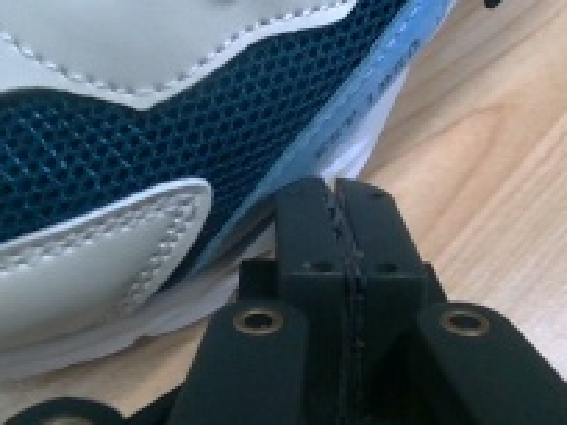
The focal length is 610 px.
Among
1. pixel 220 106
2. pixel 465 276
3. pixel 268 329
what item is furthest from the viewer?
pixel 465 276

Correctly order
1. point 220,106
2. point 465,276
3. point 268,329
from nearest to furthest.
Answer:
point 268,329 → point 220,106 → point 465,276

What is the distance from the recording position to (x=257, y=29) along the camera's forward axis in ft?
0.325

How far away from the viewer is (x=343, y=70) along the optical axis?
107 millimetres

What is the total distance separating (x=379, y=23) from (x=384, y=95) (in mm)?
16

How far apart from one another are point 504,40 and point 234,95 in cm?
9.0

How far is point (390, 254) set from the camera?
3.34 inches

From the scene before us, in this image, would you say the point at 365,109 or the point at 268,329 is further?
the point at 365,109

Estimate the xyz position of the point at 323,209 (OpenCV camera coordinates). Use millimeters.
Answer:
(6, 0, 95)

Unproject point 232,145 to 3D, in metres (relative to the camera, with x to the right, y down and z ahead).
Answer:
(-0.008, -0.011, 0.100)

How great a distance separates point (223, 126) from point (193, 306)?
0.031 meters

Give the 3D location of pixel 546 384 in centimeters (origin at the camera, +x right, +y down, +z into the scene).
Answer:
(2.8, 1.8, 6.3)

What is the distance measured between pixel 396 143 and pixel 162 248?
0.222ft

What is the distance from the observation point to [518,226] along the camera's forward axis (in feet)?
0.470

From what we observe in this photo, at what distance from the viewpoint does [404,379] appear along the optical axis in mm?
82

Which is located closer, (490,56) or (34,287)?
(34,287)

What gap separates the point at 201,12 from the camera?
9.6 centimetres

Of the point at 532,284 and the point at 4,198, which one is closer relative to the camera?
the point at 4,198

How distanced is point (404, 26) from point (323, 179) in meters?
0.031

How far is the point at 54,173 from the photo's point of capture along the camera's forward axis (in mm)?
86

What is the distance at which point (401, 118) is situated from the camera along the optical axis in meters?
0.143

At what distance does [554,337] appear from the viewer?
138 millimetres
